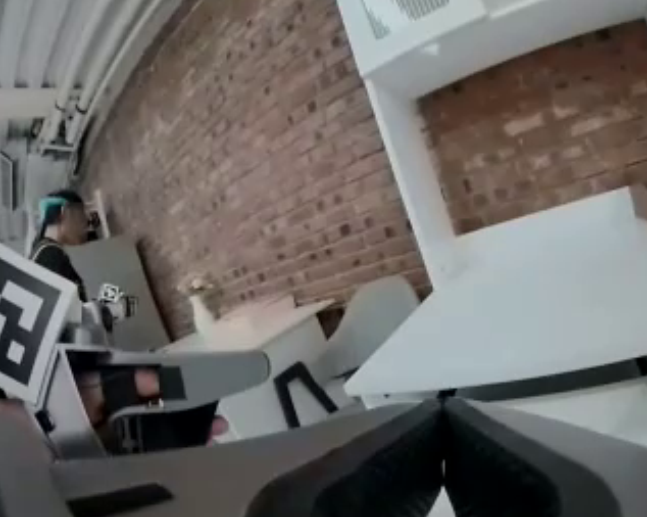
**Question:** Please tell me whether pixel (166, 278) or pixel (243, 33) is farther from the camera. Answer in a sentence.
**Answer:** Of pixel (166, 278) and pixel (243, 33), the more remote from the camera is pixel (166, 278).

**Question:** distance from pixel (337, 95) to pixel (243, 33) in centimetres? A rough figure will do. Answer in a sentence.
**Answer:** Going straight from pixel (337, 95) to pixel (243, 33) covers 66 cm.

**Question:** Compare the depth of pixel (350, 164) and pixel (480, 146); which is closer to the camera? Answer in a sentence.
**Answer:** Pixel (350, 164) and pixel (480, 146) differ in depth, and the closer of them is pixel (480, 146).

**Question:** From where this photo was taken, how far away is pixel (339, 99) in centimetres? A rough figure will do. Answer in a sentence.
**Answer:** The z-distance from the camera to pixel (339, 99) is 106 cm.

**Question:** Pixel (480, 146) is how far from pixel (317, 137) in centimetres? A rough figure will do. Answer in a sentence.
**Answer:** The 3D distance between pixel (317, 137) and pixel (480, 146) comes to 61 cm.

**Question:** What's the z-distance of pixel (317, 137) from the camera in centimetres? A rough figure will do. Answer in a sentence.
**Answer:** Judging by eye, pixel (317, 137) is 116 cm from the camera.

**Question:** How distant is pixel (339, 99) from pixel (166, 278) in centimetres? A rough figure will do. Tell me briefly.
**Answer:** Straight-line distance, pixel (166, 278) to pixel (339, 99): 175 cm.

